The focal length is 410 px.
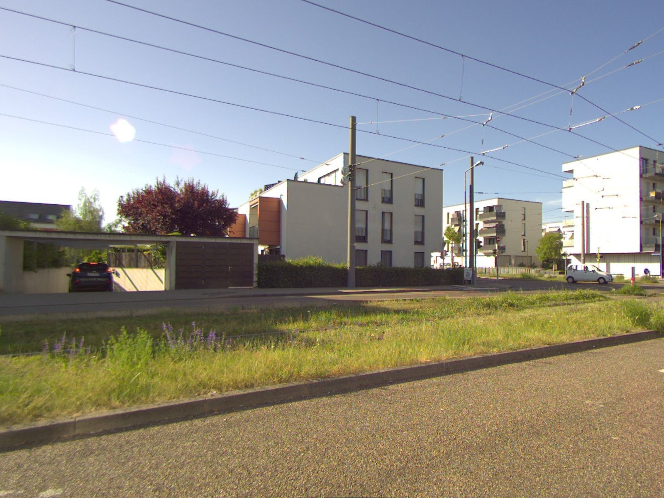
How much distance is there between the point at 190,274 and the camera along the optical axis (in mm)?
21048

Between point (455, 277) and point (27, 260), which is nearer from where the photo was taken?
point (27, 260)

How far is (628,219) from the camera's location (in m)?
51.1

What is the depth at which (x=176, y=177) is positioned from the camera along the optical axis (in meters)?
28.0

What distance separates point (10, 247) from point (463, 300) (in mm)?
19566

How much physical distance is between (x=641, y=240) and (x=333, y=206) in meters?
44.8

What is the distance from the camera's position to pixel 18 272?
20.4 m

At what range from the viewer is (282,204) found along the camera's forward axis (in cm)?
2749

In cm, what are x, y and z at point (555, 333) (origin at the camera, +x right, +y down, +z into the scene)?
(395, 142, 696)

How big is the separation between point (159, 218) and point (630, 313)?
1032 inches

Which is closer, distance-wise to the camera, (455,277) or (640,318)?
(640,318)

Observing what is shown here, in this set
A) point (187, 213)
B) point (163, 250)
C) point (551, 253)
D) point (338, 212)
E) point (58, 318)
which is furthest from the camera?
point (551, 253)

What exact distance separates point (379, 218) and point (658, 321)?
77.0ft

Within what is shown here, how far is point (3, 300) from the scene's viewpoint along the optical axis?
584 inches

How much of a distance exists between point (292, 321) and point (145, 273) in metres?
20.6

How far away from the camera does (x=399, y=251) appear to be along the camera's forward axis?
103ft

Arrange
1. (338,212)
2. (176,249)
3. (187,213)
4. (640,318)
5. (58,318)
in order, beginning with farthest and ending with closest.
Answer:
(338,212), (187,213), (176,249), (58,318), (640,318)

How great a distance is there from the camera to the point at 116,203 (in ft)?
103

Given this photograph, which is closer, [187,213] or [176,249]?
[176,249]

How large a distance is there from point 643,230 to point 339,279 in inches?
1922

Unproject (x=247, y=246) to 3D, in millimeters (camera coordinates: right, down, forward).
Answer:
(-4463, -143, 22223)

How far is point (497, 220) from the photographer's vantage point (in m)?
72.7

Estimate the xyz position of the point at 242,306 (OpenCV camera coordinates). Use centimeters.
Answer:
(-274, 170, 1287)
